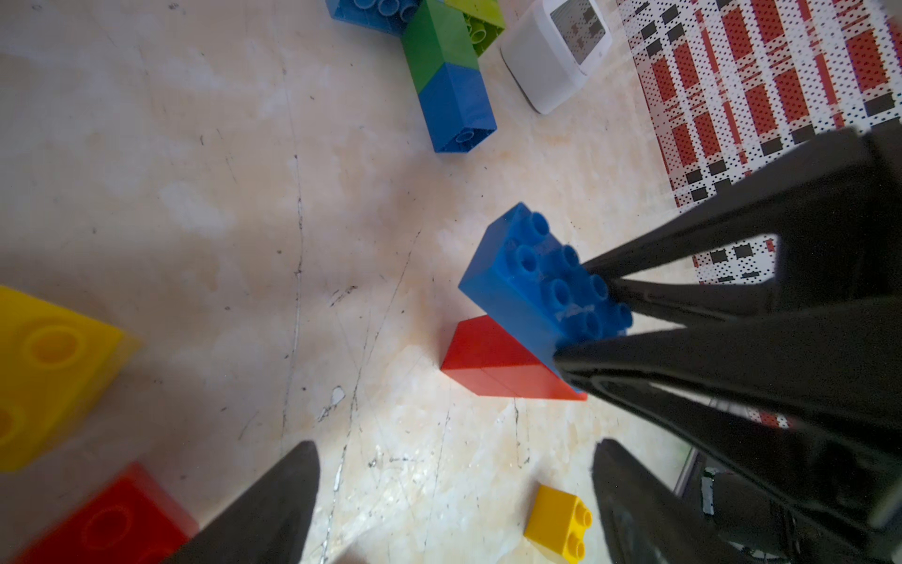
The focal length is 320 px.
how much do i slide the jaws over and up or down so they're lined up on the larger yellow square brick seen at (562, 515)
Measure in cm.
7 centimetres right / 12 centimetres down.

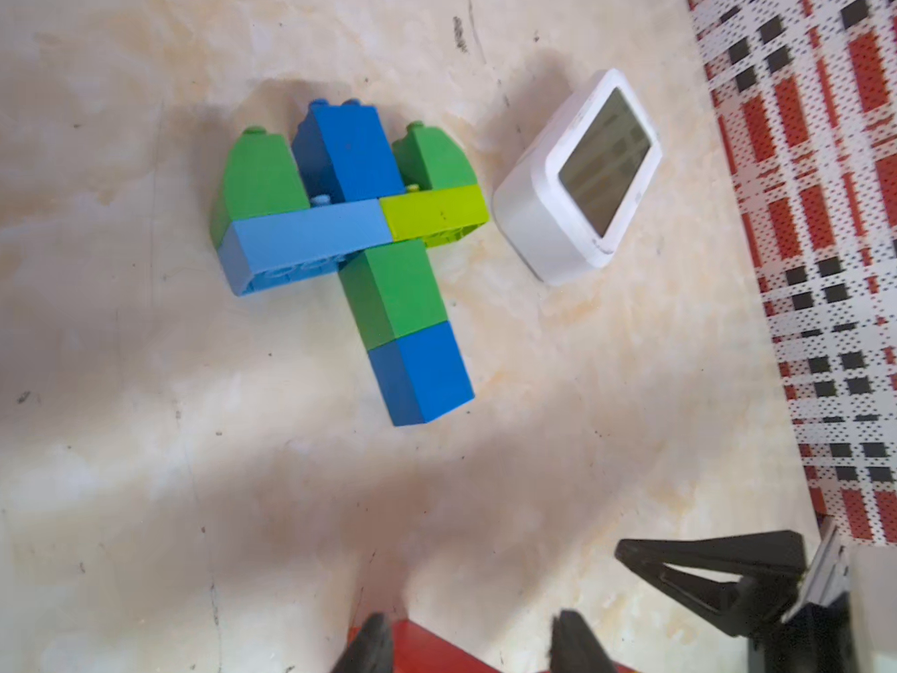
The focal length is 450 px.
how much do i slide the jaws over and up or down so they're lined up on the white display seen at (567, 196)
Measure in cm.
6 centimetres right / 6 centimetres up.

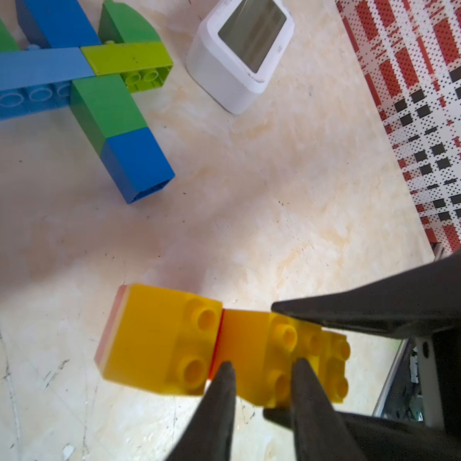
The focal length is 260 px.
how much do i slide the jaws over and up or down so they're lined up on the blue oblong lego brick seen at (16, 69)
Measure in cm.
14 centimetres left / 10 centimetres up.

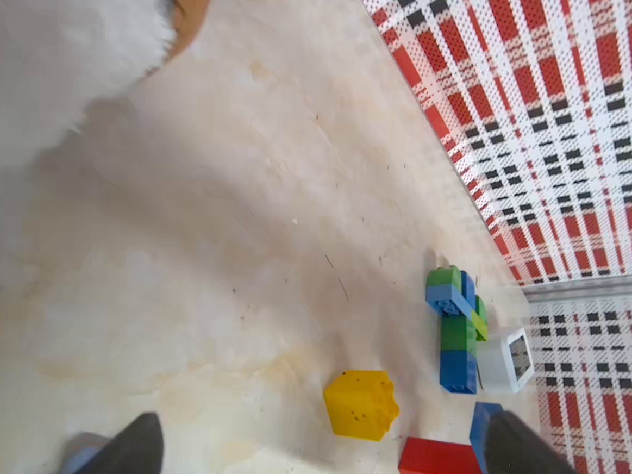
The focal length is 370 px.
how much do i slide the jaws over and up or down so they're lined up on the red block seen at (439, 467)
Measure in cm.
10 centimetres right / 22 centimetres down.

